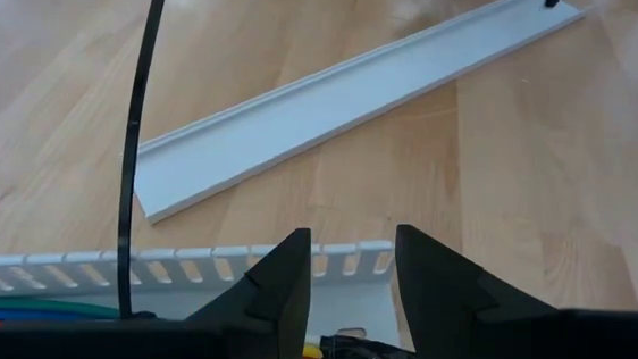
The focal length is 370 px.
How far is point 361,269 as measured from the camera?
0.560 ft

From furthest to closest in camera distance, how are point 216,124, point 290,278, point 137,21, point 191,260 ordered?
point 137,21 > point 216,124 > point 191,260 > point 290,278

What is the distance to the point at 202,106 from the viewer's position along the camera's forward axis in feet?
0.827

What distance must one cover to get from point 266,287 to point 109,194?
18.0 cm

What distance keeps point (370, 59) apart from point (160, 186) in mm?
180

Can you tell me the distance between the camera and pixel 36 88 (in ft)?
0.846

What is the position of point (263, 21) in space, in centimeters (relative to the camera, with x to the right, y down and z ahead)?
(-4.7, -13.5, 31.3)

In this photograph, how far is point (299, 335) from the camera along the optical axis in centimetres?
7.8

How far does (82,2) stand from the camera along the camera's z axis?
0.322 meters

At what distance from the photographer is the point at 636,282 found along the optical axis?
0.188m

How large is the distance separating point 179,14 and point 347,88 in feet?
0.548

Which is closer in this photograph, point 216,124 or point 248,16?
point 216,124

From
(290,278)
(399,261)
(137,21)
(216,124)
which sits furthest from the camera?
(137,21)

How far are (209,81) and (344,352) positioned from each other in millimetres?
205

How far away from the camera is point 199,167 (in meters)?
0.221

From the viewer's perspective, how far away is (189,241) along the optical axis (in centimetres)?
19.3

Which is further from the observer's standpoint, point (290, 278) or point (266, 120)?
point (266, 120)

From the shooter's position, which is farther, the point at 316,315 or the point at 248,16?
the point at 248,16

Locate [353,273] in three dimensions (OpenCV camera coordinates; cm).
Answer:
(1.6, 4.4, 17.3)

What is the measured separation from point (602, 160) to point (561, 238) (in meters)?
0.073

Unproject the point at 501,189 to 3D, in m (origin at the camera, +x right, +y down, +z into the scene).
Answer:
(0.109, 0.006, 0.219)

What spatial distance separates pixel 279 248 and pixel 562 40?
1.104 ft

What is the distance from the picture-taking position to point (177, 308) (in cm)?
16.9
